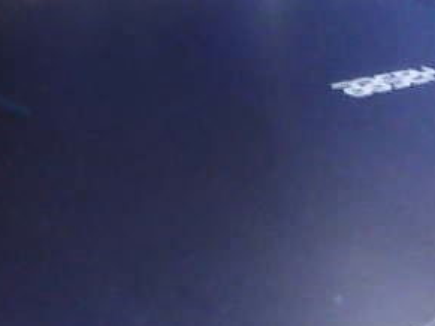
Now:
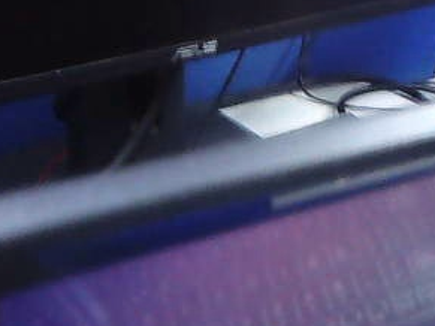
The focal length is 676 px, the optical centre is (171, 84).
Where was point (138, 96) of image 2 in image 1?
out of view
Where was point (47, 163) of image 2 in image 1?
out of view
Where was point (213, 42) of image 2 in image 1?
out of view
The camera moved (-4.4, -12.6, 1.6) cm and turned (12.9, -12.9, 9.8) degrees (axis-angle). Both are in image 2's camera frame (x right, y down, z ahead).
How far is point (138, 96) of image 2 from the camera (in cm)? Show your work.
Same point in image 1: out of view, so can't triangulate
Estimated depth ≈ 42.2 cm
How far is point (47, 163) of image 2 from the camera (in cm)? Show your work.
Same point in image 1: out of view, so can't triangulate
Estimated depth ≈ 48.8 cm
